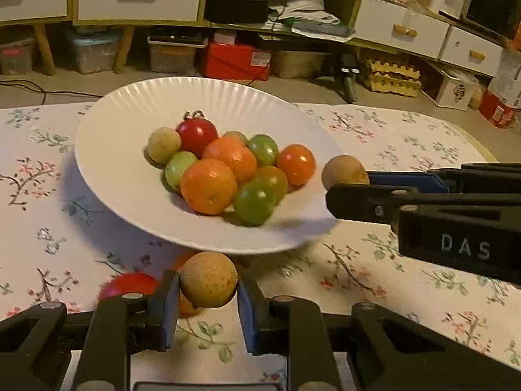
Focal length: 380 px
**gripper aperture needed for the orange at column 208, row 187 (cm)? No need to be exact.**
3 centimeters

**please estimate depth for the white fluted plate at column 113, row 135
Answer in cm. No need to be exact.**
28 centimeters

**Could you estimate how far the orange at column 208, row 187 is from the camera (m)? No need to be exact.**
0.24 meters

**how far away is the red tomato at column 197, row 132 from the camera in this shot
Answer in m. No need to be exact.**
0.29 meters

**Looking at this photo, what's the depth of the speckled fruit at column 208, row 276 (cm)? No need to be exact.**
14 centimeters

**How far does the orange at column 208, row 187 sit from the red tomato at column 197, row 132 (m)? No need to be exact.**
0.07 meters

